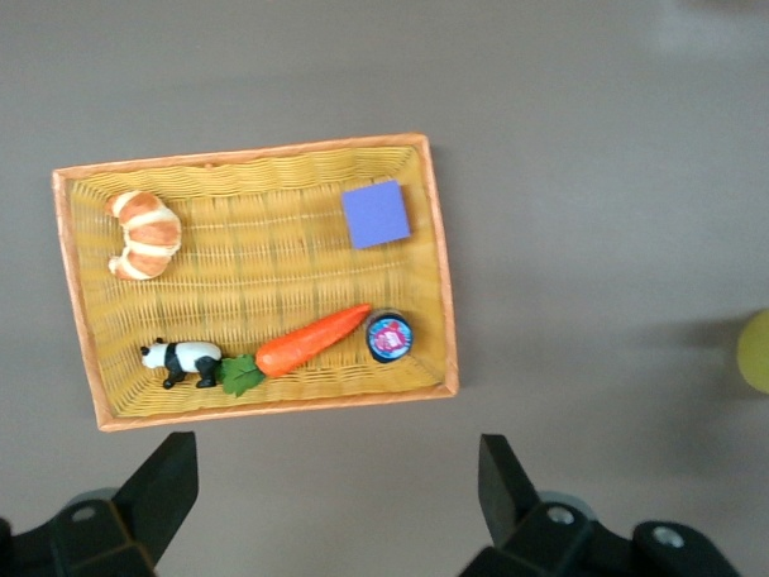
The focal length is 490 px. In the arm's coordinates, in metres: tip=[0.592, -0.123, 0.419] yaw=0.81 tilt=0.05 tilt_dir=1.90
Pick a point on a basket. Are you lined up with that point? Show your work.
Basket: at (267, 263)
Where the gripper would land: (352, 317)
Error right in the picture ≈ -0.098 m
Error up in the picture ≈ 0.063 m
Picture right, in the arm's axes = (cos(yaw), sin(yaw)) = (cos(0.81), sin(0.81)) = (0.689, 0.724)
Picture up, in the arm's axes = (-sin(yaw), cos(yaw)) = (-0.724, 0.689)
Move = error right × picture right + error up × picture up = -0.098 × (0.689, 0.724) + 0.063 × (-0.724, 0.689) = (-0.113, -0.028) m
Target = tip + move = (0.592, -0.123) + (-0.113, -0.028) = (0.479, -0.151) m
Distance to move = √((-0.113)² + (-0.028)²) = 0.116 m
Lined up (within 0.02 m)? 0.116 ≥ 0.02, so no
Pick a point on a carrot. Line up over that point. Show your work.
Carrot: at (292, 349)
Where the gripper would land: (352, 317)
Error right in the picture ≈ -0.067 m
Error up in the picture ≈ -0.034 m
Picture right, in the arm's axes = (cos(yaw), sin(yaw)) = (cos(0.81), sin(0.81)) = (0.689, 0.724)
Picture up, in the arm's axes = (-sin(yaw), cos(yaw)) = (-0.724, 0.689)
Move = error right × picture right + error up × picture up = -0.067 × (0.689, 0.724) + (-0.034) × (-0.724, 0.689) = (-0.022, -0.072) m
Target = tip + move = (0.592, -0.123) + (-0.022, -0.072) = (0.570, -0.195) m
Distance to move = √((-0.022)² + (-0.072)²) = 0.075 m
Lined up to begin with (within 0.02 m)? 0.075 ≥ 0.02, so no
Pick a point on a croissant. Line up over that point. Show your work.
Croissant: at (152, 228)
Where the gripper would land: (352, 317)
Error right in the picture ≈ -0.211 m
Error up in the picture ≈ 0.103 m
Picture right, in the arm's axes = (cos(yaw), sin(yaw)) = (cos(0.81), sin(0.81)) = (0.689, 0.724)
Picture up, in the arm's axes = (-sin(yaw), cos(yaw)) = (-0.724, 0.689)
Move = error right × picture right + error up × picture up = -0.211 × (0.689, 0.724) + 0.103 × (-0.724, 0.689) = (-0.220, -0.082) m
Target = tip + move = (0.592, -0.123) + (-0.220, -0.082) = (0.372, -0.205) m
Distance to move = √((-0.220)² + (-0.082)²) = 0.235 m
Lined up to begin with (within 0.02 m)? 0.235 ≥ 0.02, so no
